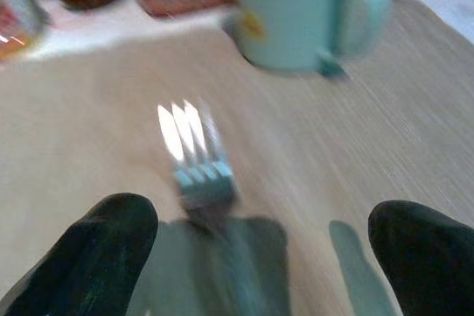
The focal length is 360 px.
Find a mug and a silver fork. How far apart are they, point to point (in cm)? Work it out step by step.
Mug: at (309, 17), depth ≈ 19.5 cm
Silver fork: at (204, 177), depth ≈ 17.9 cm
Gap in the image plane ≈ 10.4 cm
Depth gap = 19.5 − 17.9 = 1.6 cm
Distance = √(gap in the image plane² + depth gap²) = √(10.4² + 1.6²) = 10.5 cm
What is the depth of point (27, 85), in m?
0.251
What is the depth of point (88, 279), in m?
0.065
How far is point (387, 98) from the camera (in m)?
0.214
